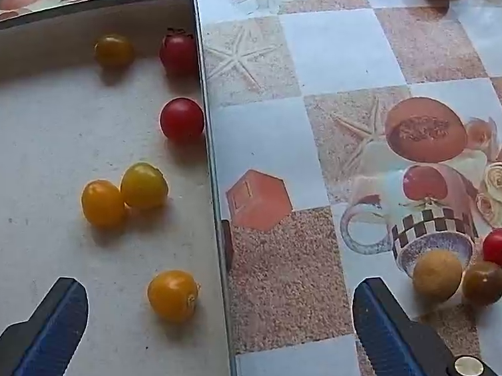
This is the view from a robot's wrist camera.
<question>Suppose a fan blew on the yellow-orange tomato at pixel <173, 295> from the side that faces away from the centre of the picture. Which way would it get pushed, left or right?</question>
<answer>right</answer>
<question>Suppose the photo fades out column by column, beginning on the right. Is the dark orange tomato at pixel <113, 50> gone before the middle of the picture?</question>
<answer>no</answer>
